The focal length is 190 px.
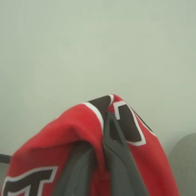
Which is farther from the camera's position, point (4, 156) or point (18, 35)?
point (4, 156)

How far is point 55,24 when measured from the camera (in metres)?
0.601

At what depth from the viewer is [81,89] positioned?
65.6 cm

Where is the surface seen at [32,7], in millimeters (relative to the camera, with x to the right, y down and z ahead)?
(-201, -275, 603)

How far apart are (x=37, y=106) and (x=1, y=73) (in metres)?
0.181

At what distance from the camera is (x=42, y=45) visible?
641 mm

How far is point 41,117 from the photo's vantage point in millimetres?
748

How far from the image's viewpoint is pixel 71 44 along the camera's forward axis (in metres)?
0.611

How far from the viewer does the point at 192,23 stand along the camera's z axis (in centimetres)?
48.4

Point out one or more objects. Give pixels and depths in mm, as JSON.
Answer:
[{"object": "bare white wall", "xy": [108, 36], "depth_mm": 567}]

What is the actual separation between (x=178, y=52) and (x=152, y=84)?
0.382 feet

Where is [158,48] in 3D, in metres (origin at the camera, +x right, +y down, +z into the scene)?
(0.172, -0.141, 0.534)

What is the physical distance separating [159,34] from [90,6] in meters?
0.208

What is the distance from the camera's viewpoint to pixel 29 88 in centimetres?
71.5

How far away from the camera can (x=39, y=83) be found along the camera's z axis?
69.6 centimetres

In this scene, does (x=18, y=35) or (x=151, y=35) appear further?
(x=18, y=35)

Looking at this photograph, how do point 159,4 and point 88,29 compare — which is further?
point 88,29
